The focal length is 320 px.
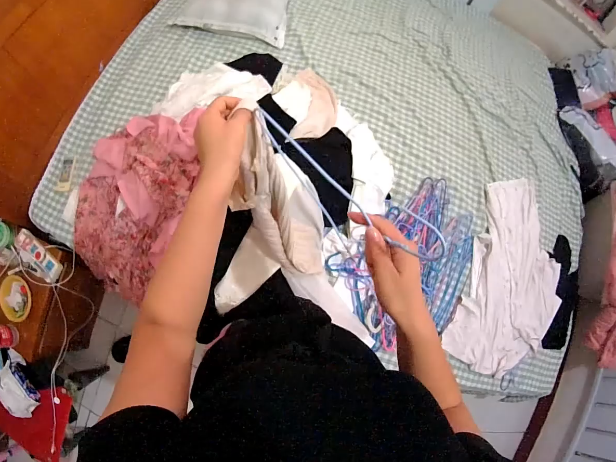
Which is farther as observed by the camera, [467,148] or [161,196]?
[467,148]

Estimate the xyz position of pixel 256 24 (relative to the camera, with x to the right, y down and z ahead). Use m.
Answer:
(-0.169, -0.761, 0.999)

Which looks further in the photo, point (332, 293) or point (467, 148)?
point (467, 148)

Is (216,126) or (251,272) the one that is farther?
(251,272)

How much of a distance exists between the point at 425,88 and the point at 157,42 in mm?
1042

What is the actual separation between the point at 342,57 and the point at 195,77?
545mm

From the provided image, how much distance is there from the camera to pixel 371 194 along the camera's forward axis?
911 mm

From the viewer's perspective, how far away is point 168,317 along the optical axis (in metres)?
0.34

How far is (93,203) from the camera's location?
31.81 inches

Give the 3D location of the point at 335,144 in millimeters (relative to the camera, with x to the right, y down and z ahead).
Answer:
(84, -251, 918)

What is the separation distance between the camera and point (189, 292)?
1.184 ft

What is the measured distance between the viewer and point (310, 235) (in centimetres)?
83.6

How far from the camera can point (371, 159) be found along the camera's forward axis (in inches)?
37.39

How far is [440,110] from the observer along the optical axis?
3.534 ft

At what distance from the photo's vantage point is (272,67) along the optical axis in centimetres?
101.1

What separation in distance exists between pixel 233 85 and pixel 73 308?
925 mm

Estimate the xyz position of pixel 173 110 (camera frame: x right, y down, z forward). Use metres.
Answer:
(-0.382, -0.347, 0.818)

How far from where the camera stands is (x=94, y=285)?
1.08 metres

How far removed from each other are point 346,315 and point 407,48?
41.23 inches

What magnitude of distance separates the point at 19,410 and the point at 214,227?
1.04 meters

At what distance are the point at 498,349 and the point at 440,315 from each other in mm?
288
